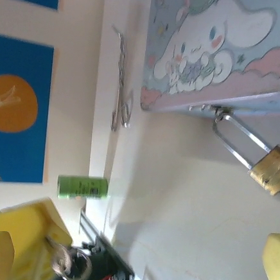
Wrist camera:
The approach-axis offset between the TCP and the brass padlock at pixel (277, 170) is 0.084 m.
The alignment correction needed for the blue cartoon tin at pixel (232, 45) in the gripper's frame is 0.055 m right and 0.063 m up.
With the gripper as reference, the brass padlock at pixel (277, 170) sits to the right.
